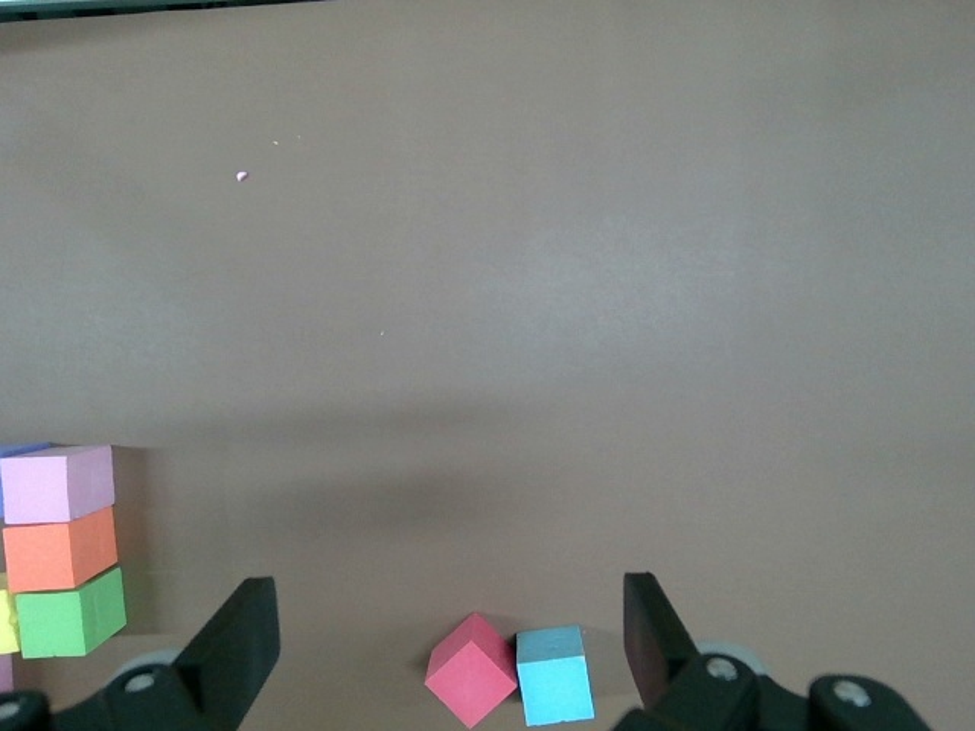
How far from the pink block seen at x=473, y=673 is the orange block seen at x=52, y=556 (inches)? 15.3 in
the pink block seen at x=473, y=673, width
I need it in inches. 3.0 in
